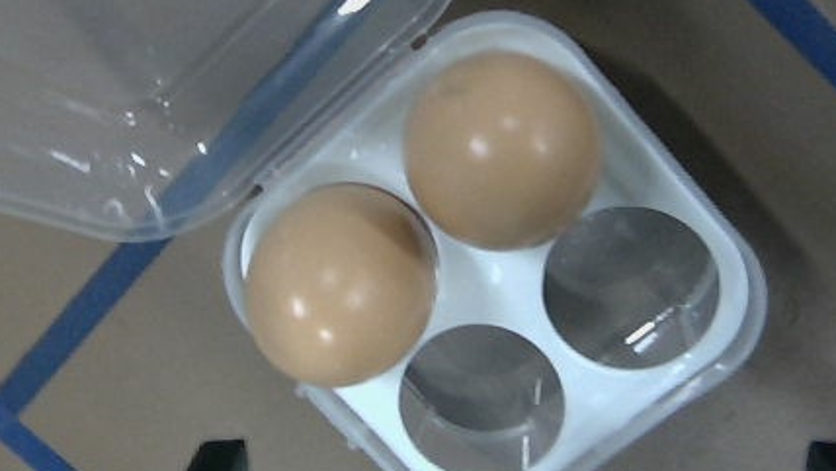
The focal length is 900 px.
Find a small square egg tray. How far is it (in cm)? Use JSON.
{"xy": [489, 288], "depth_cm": 21.6}
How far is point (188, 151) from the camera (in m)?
0.243
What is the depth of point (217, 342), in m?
0.258
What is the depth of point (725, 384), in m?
0.247
